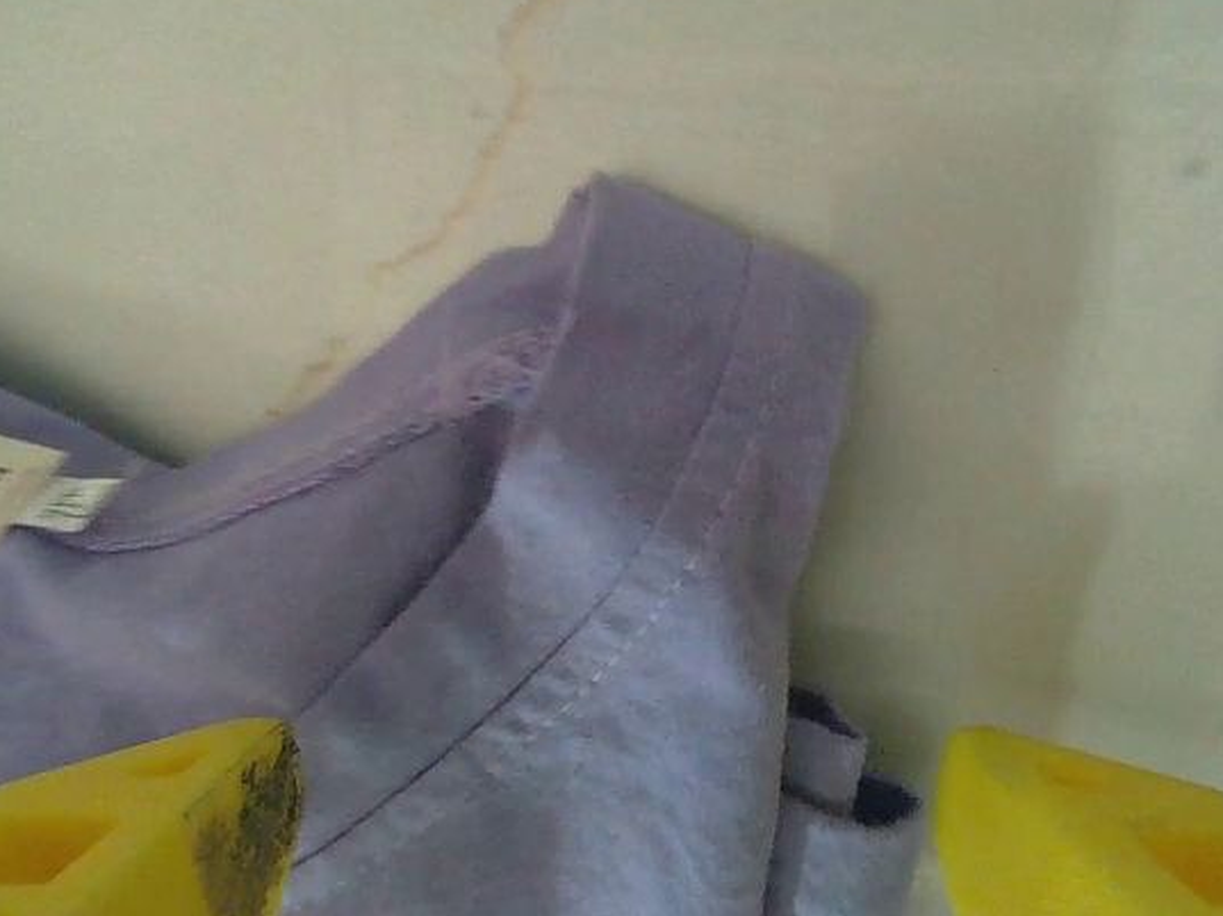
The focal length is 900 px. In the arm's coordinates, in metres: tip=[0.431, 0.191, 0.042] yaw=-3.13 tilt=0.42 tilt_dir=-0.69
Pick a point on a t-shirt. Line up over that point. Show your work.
T-shirt: at (502, 570)
Going straight down, the gripper lands at: (642, 727)
Error right in the image ≈ -0.016 m
Error up in the image ≈ 0.017 m
Image right, in the arm's axes = (cos(yaw), sin(yaw)) = (cos(-3.13), sin(-3.13)) = (-1.000, -0.012)
Image up, in the arm's axes = (-sin(yaw), cos(yaw)) = (0.012, -1.000)
Move = error right · image right + error up · image up = -0.016 · (-1.000, -0.012) + 0.017 · (0.012, -1.000) = (0.016, -0.017) m
New position = tip + move = (0.431, 0.191) + (0.016, -0.017) = (0.447, 0.174) m
Length of the move = √(0.016² + (-0.017)²) = 0.023 m
Lined up to begin with (within 0.02 m)? 0.023 ≥ 0.02, so no
